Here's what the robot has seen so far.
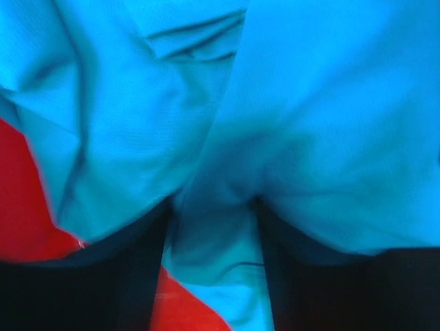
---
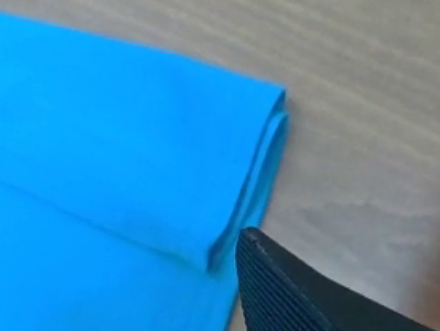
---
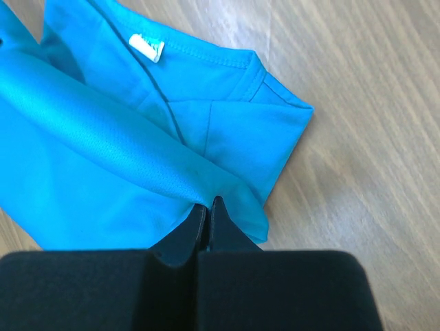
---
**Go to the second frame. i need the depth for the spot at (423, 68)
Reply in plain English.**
In camera coordinates, the spot at (423, 68) has a depth of 12.3 inches.

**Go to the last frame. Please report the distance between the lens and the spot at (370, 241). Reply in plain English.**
The scene depth at the spot at (370, 241) is 7.5 inches.

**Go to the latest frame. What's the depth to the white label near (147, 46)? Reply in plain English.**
Measured from the camera, the white label near (147, 46) is 8.0 inches away.

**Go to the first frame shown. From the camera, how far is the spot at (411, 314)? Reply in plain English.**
Seen from the camera, the spot at (411, 314) lies at a depth of 1.1 inches.

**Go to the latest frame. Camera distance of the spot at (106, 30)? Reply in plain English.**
The scene depth at the spot at (106, 30) is 8.3 inches.

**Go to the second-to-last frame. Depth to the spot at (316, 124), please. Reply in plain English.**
The z-distance from the camera to the spot at (316, 124) is 12.2 inches.

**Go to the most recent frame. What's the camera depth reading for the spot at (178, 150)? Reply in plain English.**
Relative to the camera, the spot at (178, 150) sits at a depth of 6.4 inches.

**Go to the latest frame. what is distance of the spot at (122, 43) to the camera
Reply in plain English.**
The camera is separated from the spot at (122, 43) by 8.2 inches.

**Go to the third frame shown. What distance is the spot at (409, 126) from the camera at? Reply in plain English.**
The distance between the lens and the spot at (409, 126) is 6.9 inches.

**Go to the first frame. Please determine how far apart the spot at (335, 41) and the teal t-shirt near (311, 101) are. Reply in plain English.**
distance from the spot at (335, 41) to the teal t-shirt near (311, 101) is roughly 0.9 inches

